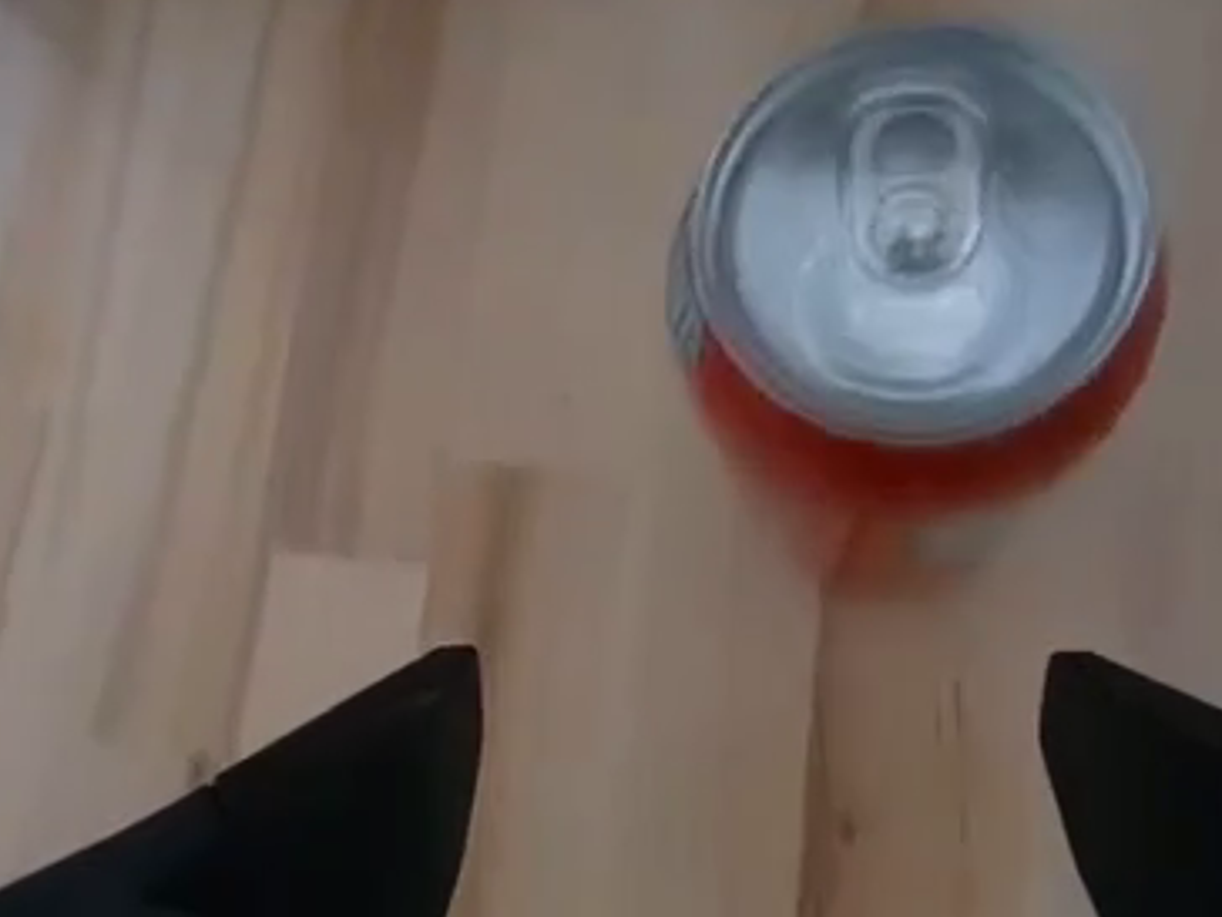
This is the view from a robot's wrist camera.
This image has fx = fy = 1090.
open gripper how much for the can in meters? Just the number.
0.062

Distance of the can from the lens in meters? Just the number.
0.131

